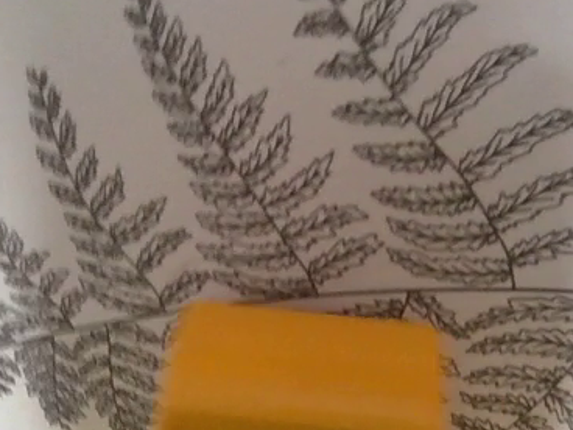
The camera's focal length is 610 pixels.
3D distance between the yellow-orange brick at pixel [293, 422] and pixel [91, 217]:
38 millimeters
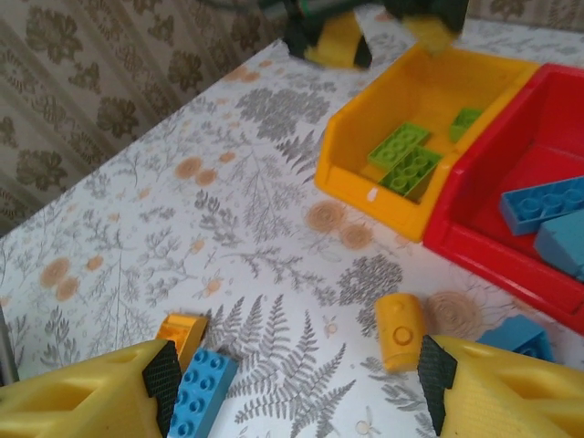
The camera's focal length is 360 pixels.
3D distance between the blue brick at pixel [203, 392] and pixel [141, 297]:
139 millimeters
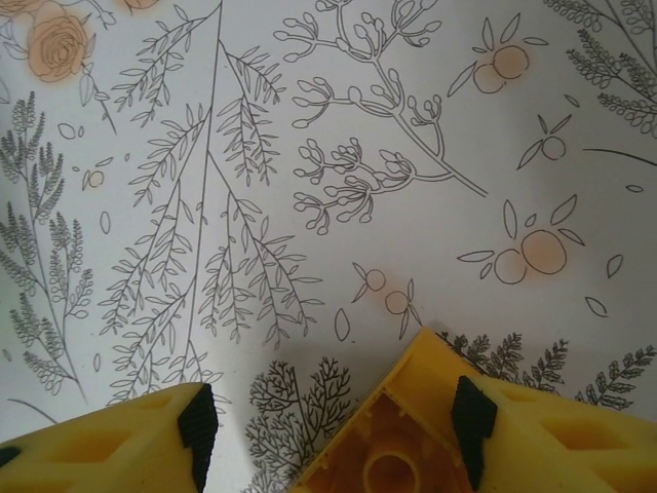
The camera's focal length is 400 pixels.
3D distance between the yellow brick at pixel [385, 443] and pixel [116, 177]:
122 millimeters
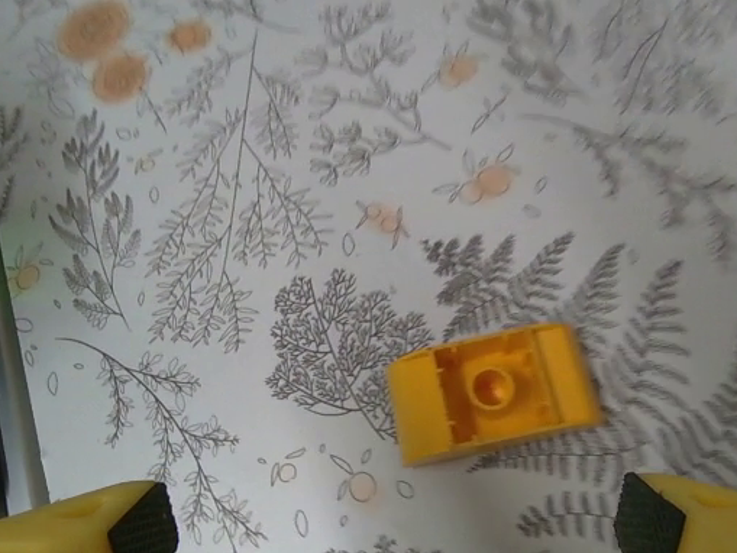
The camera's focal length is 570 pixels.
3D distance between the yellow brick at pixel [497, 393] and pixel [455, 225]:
71 millimeters
